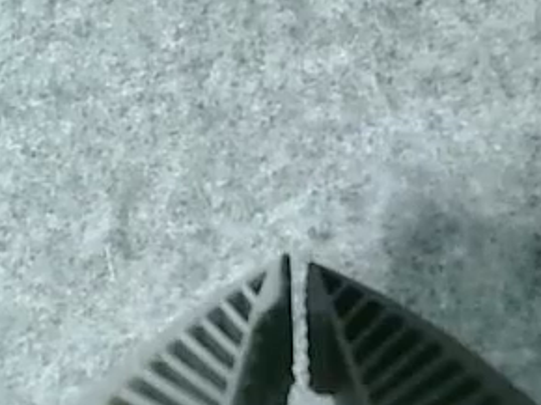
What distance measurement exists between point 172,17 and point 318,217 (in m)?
0.06

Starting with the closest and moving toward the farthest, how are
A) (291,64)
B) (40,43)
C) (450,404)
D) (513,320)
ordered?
(450,404) < (513,320) < (291,64) < (40,43)

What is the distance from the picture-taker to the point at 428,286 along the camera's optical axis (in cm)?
16.8

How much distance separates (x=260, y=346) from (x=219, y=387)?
0.01 metres

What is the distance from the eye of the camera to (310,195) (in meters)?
0.18

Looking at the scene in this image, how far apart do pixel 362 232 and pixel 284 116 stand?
31mm

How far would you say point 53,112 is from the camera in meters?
0.20

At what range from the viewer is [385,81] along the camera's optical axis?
17.7 centimetres

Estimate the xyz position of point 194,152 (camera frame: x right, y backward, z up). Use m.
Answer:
(-0.017, -0.189, 0.011)

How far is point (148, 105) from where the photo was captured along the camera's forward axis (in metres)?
0.20

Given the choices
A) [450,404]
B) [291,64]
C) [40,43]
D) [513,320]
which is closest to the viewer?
[450,404]

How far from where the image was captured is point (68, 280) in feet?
0.64

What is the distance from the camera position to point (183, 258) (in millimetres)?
186

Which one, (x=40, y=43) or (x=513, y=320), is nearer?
(x=513, y=320)

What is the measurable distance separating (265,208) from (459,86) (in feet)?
0.16

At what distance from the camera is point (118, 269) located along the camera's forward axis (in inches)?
7.51

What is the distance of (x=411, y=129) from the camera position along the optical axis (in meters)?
0.17

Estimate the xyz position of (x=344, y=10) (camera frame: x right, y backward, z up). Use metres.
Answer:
(0.016, -0.183, 0.042)

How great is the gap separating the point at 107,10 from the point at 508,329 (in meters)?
0.12

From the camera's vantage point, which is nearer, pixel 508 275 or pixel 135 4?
pixel 508 275

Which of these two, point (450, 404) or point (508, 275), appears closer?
point (450, 404)

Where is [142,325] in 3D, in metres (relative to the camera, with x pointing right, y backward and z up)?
(-0.027, -0.186, -0.026)

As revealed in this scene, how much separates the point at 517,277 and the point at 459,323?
0.01 meters
